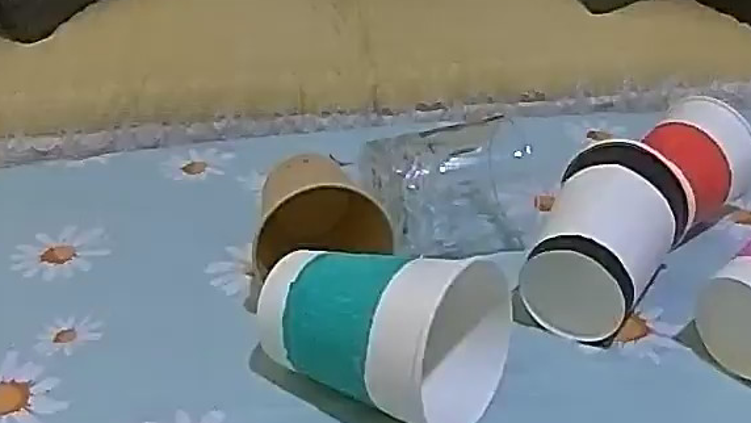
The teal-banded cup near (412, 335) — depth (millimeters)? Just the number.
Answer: 298
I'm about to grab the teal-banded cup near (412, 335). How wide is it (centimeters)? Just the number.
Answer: 6.0
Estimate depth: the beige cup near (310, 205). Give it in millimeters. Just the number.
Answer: 391
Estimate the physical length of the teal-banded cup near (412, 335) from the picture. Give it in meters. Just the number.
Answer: 0.107
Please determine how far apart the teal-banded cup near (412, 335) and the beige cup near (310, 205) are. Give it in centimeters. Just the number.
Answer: 12.1
